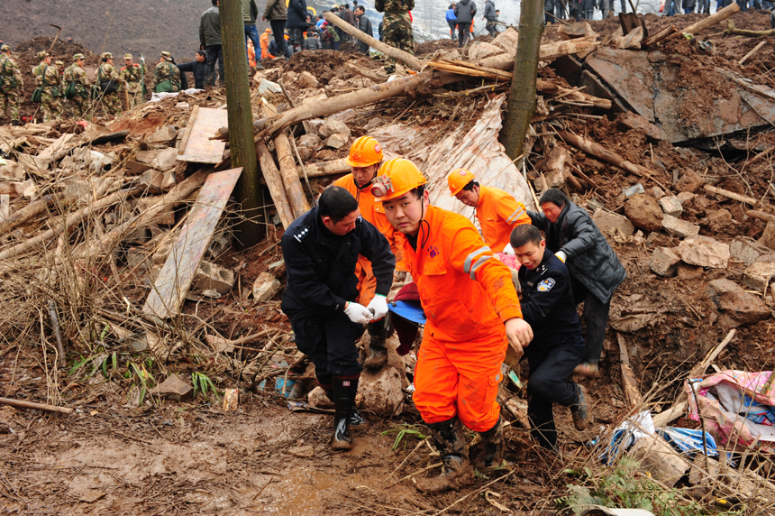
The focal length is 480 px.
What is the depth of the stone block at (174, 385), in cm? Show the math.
Edge pixels: (150, 389), (191, 396)
Physical size: about 32.5 cm
Size in the image = sqrt((191 - 150)^2 + (396 - 389)^2) = 42 px
Depth = focal length * physical size / size in the image = 480 * 32.5 / 42 = 371.4 cm
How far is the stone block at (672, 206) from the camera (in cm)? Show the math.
Edge pixels: (659, 204), (681, 204)
Physical size: about 28.4 cm
Size in the image = 681 - 659 = 22 px
Depth = focal length * physical size / size in the image = 480 * 28.4 / 22 = 619.6 cm
